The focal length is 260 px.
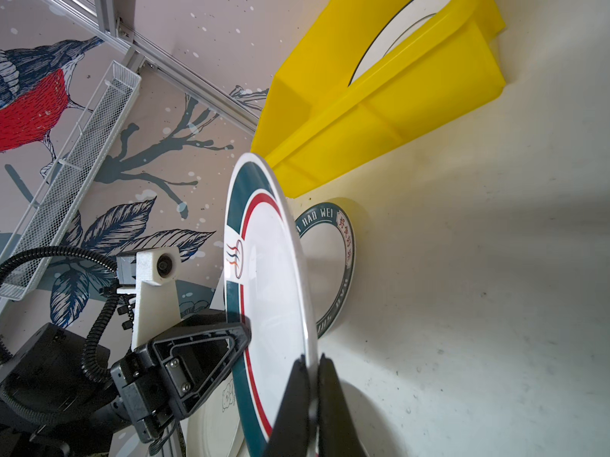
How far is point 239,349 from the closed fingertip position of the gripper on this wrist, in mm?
135

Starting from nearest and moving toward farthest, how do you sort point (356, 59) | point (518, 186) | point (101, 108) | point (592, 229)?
point (592, 229), point (518, 186), point (356, 59), point (101, 108)

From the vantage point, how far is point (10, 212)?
0.524m

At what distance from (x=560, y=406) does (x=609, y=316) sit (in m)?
0.051

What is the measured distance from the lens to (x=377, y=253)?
0.881 feet

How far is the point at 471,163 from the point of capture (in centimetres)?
21.7

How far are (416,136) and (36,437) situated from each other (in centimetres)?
43.8

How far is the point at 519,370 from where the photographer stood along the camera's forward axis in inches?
5.87

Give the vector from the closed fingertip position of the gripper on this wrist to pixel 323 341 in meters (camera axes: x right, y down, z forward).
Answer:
(0.019, 0.069, 0.193)

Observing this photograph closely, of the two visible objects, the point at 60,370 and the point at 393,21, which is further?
the point at 393,21

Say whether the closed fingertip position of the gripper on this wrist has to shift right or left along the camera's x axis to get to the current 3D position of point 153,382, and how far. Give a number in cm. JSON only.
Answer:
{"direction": "left", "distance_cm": 12.4}

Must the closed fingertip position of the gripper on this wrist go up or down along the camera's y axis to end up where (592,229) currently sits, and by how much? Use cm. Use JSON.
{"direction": "up", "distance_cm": 4.8}

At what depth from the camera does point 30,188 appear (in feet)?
1.776

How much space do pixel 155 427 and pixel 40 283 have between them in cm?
54.6

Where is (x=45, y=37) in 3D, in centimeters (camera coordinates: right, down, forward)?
(-54.3, -37.6, 55.2)

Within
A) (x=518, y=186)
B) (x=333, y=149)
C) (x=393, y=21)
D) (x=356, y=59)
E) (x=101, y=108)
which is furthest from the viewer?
(x=101, y=108)

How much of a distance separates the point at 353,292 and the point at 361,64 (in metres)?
0.310

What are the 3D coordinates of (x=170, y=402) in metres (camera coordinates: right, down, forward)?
(-0.108, 0.132, 0.214)

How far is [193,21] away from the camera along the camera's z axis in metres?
0.533

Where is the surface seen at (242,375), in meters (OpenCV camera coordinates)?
(-0.051, 0.113, 0.214)

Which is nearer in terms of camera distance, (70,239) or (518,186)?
(518,186)

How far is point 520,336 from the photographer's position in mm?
154

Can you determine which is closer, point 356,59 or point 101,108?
point 356,59

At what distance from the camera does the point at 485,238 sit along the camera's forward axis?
188 millimetres

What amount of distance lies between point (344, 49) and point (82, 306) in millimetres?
724

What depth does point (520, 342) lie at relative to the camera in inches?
6.02

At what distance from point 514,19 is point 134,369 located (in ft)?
1.442
